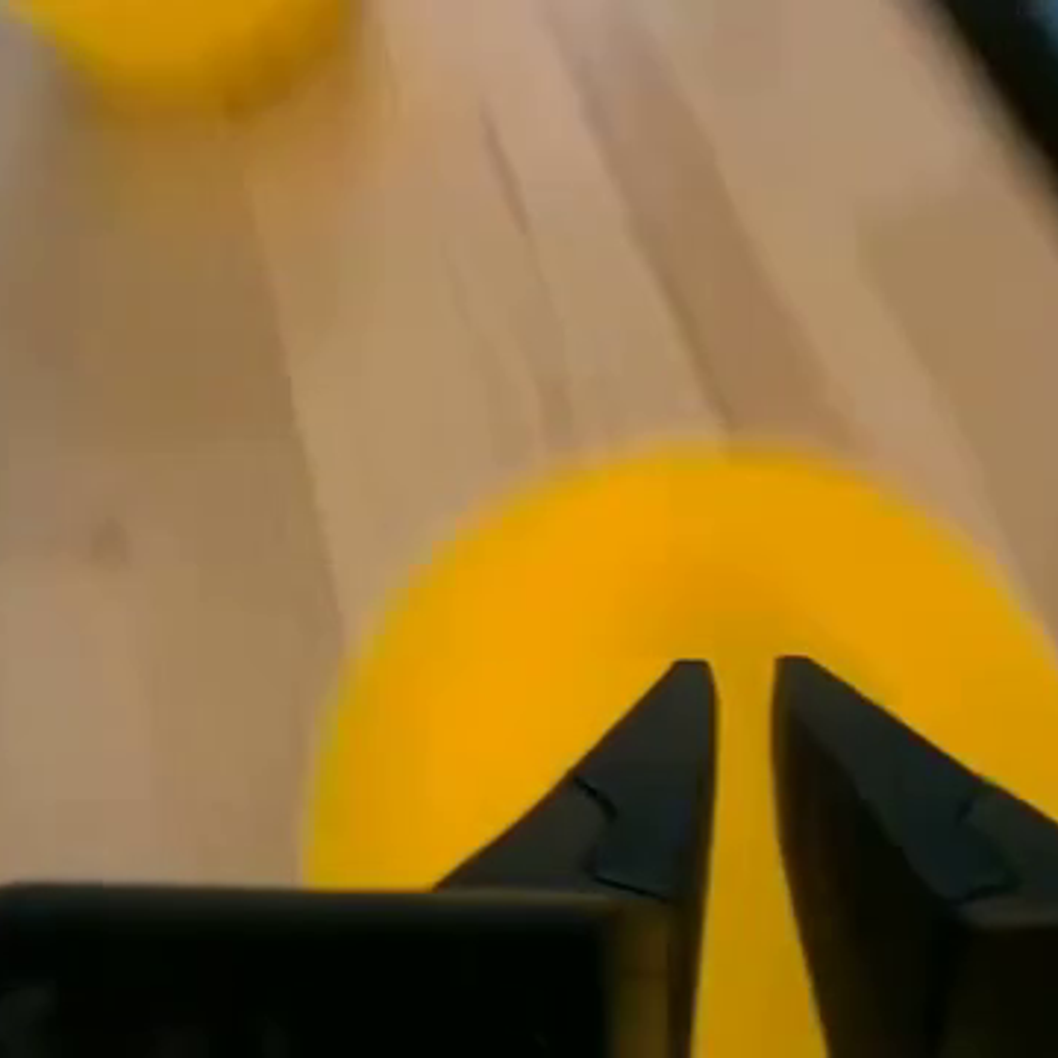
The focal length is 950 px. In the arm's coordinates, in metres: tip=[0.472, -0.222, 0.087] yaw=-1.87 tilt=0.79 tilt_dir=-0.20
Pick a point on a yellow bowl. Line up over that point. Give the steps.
Yellow bowl: at (166, 48)
Spot straight below the gripper: (726, 820)
Gap right in the picture ≈ -0.144 m
Gap up in the picture ≈ 0.202 m
Picture right, in the arm's axes = (cos(yaw), sin(yaw)) = (cos(-1.87), sin(-1.87)) = (-0.295, -0.956)
Picture up, in the arm's axes = (-sin(yaw), cos(yaw)) = (0.956, -0.295)
Move = gap right · picture right + gap up · picture up = -0.144 · (-0.295, -0.956) + 0.202 · (0.956, -0.295) = (0.236, 0.078) m
New position = tip + move = (0.472, -0.222) + (0.236, 0.078) = (0.708, -0.144) m
Distance to move = √(0.236² + 0.078²) = 0.249 m
Lined up before moving (within 0.02 m)? 0.249 ≥ 0.02, so no
